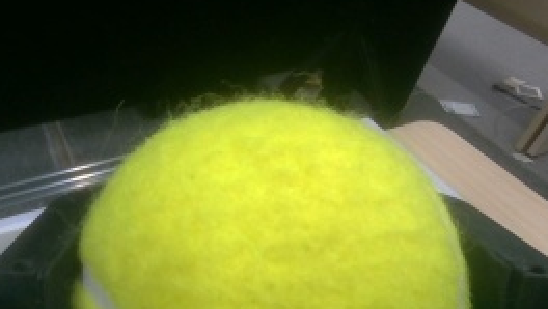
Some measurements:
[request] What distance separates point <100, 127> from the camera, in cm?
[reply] About 139.6 centimeters
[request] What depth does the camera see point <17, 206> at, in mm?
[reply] About 1120 millimeters
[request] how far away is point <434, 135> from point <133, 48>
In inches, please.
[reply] About 33.5 inches
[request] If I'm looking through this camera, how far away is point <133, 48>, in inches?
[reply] About 43.7 inches
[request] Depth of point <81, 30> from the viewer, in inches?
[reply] About 39.6 inches
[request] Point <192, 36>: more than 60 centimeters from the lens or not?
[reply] Yes
